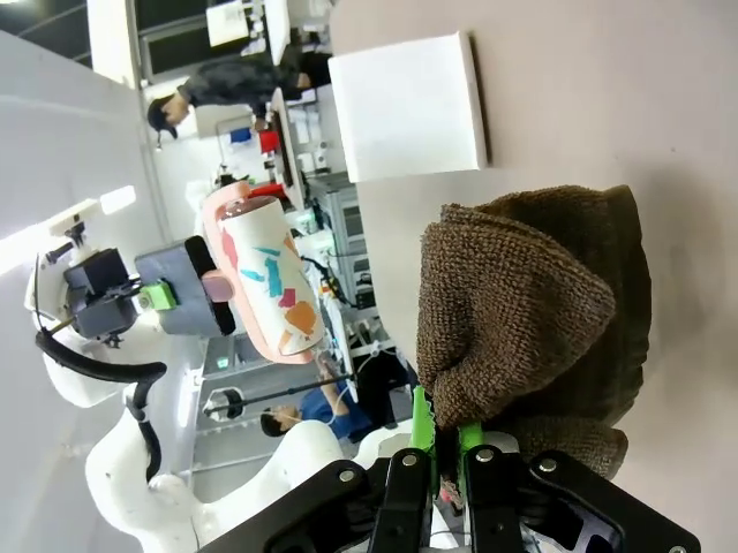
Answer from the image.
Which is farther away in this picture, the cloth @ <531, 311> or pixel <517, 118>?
pixel <517, 118>
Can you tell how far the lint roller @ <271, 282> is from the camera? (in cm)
25.6
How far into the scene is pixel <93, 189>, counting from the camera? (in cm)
318.2
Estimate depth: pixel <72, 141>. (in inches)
111.1
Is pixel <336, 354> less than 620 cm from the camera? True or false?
True
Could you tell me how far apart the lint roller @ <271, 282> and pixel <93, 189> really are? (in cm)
386.6
